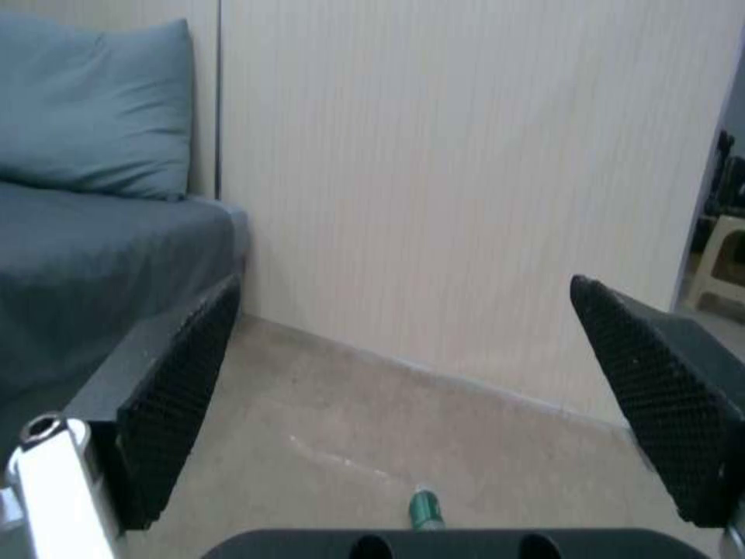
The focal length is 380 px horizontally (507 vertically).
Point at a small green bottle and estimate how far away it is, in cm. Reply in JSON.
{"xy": [425, 515], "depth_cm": 61.1}
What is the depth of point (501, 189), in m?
0.984
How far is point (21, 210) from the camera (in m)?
0.797
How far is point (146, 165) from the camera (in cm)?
105.1
